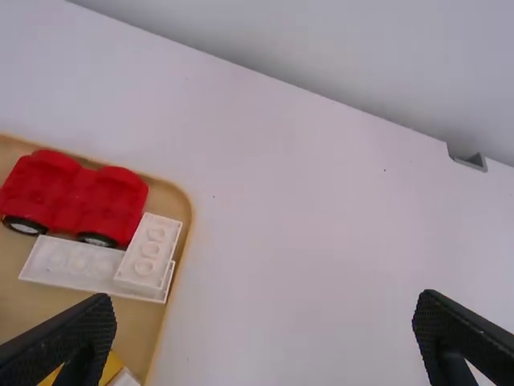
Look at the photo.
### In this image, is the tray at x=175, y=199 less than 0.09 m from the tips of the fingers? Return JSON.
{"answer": false}

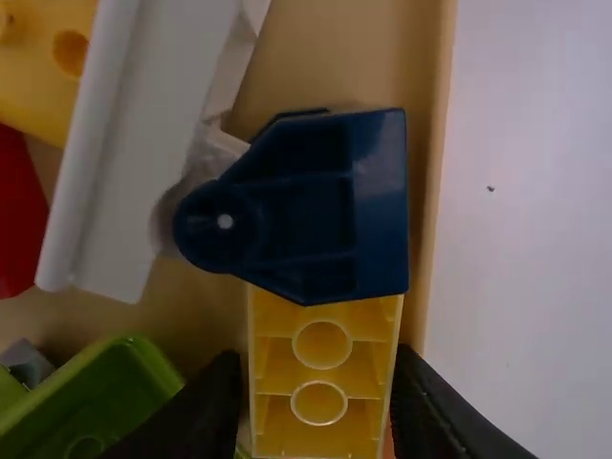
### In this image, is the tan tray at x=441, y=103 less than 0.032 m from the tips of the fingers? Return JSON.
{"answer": false}

